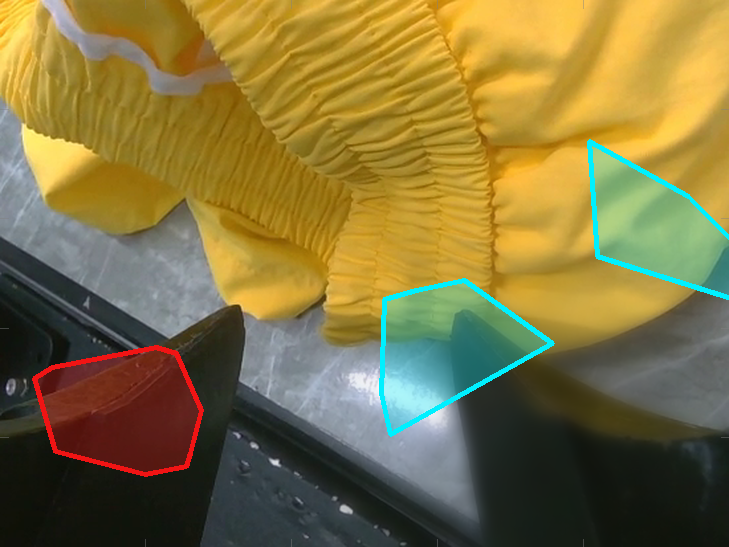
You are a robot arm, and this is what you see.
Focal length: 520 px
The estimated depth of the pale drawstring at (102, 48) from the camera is 0.139 m.
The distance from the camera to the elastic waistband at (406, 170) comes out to 0.134 m.
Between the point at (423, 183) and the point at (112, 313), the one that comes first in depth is the point at (423, 183).
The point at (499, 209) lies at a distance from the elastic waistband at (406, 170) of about 0.026 m.
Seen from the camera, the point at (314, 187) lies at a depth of 0.188 m.
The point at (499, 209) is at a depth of 0.130 m.
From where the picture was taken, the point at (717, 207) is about 0.120 m away.
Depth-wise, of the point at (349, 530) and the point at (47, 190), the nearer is the point at (349, 530).
